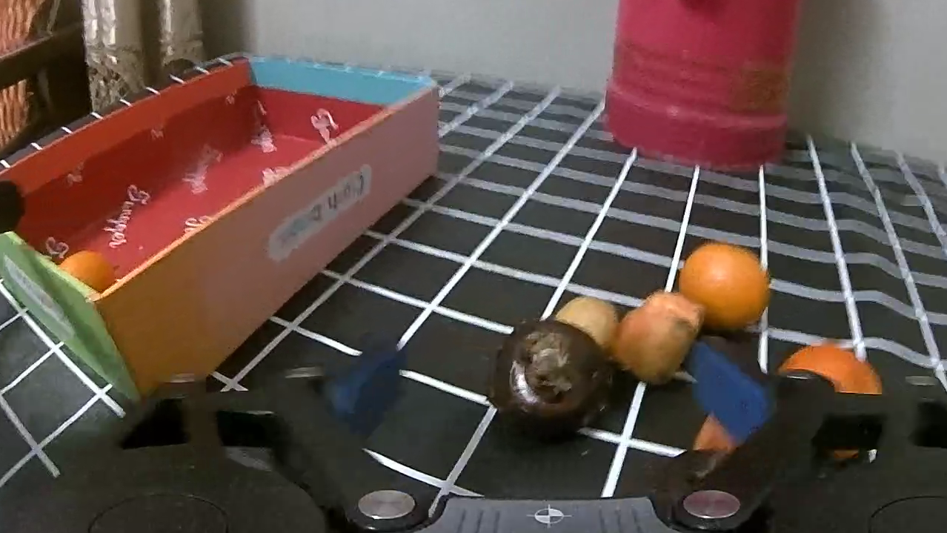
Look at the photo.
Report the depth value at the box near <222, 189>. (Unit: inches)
It's about 11.8 in away.
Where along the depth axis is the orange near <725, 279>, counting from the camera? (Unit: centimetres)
Its depth is about 21.1 cm.
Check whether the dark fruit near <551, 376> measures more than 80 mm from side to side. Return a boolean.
False
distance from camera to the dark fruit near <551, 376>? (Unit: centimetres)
It's roughly 16.7 cm from the lens.
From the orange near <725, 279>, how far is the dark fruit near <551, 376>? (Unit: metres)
Approximately 0.086 m.
